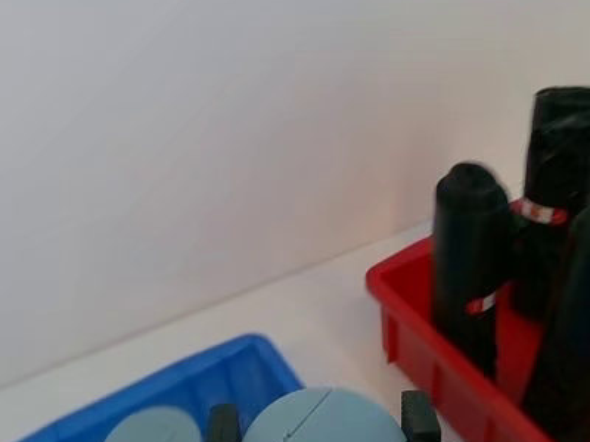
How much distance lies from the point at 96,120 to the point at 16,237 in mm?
91

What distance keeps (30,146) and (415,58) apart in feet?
0.919

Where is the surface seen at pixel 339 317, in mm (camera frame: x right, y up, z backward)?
(35, -75, -449)

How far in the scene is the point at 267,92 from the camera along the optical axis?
40.2cm

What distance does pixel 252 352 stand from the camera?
0.341 meters

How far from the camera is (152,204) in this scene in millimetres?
399

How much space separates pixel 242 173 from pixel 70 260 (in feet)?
0.434

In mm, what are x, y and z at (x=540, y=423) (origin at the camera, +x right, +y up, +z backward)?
(129, -107, -302)

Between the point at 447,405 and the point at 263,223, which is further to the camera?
the point at 263,223

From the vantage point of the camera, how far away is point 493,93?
497 millimetres

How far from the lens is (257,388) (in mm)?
354

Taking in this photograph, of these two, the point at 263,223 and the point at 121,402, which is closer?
the point at 121,402

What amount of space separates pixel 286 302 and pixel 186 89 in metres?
0.188

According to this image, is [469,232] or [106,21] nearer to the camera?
[469,232]

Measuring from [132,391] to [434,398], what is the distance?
18.3 centimetres

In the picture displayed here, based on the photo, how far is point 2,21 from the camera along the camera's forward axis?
31.3cm

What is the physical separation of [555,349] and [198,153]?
25.1 centimetres

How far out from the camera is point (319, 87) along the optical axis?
1.375 ft

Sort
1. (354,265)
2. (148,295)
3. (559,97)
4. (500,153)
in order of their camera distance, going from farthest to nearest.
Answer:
(500,153) > (354,265) > (148,295) > (559,97)

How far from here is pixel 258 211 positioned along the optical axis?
1.453 ft

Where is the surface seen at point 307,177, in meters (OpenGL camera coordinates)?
(0.010, 0.033, -0.450)

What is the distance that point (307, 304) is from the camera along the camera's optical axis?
0.465m

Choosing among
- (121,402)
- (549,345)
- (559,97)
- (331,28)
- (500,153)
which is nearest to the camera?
(549,345)
